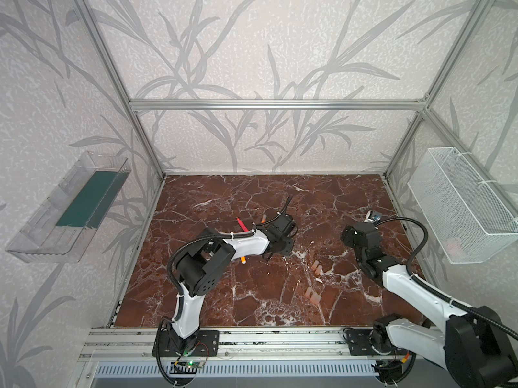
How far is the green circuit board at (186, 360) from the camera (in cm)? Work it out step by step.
Physical size ≈ 8.5 cm
Edges: (172, 360), (201, 360)
Size in pixels = 201 - 172 = 29 px
Focal length ≈ 240 px
Depth = focal length * physical size / size in pixels = 240 * 8.5 / 29 = 70.3 cm
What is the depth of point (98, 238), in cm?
82.1
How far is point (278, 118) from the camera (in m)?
1.049
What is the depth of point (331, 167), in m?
1.267
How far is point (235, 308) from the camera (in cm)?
82.4
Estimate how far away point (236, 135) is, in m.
1.108
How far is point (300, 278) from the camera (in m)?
0.895
